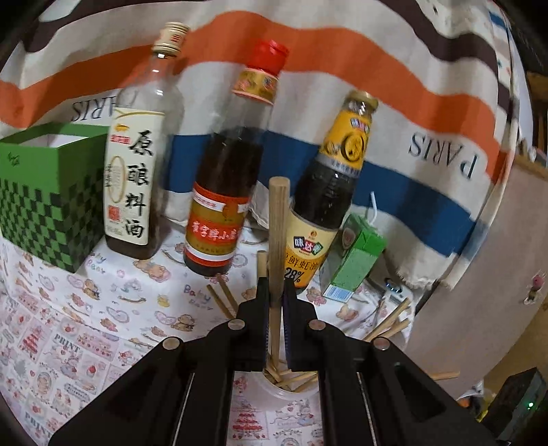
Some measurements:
Operator: Give the 3D distance separating the surface at (154, 161) and the surface at (162, 100).
1. 58 millimeters 2. 127 millimeters
Robot: 1
Operator: Give the 3D distance separating the surface at (188, 137) and the surface at (227, 68).
1. 82 millimeters 2. 43 millimeters
Robot: 1
Operator: Give the 3D distance separating the surface at (236, 73) and the surface at (224, 320).
1. 274 millimeters 2. 103 millimeters 3. 168 millimeters 4. 63 millimeters
Robot: 1
Operator: In terms of depth, which comes first from the camera: the surface at (224, 320) or the surface at (227, 68)?
1. the surface at (224, 320) 2. the surface at (227, 68)
Robot: 2
Operator: The surface at (188, 137) is how far from the camera?
1. 189 millimeters 2. 402 millimeters
Robot: 1
